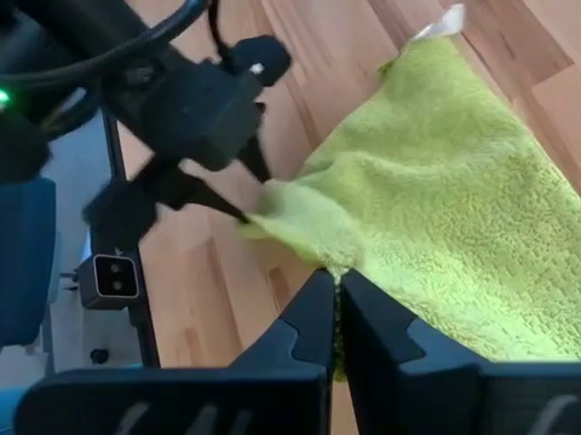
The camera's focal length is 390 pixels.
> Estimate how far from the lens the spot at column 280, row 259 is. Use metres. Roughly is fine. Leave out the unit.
0.33
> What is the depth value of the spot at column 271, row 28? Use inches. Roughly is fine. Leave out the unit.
16
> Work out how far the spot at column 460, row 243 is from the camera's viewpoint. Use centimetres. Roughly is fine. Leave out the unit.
25
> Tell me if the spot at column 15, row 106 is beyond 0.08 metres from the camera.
yes
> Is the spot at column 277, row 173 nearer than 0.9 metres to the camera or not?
yes
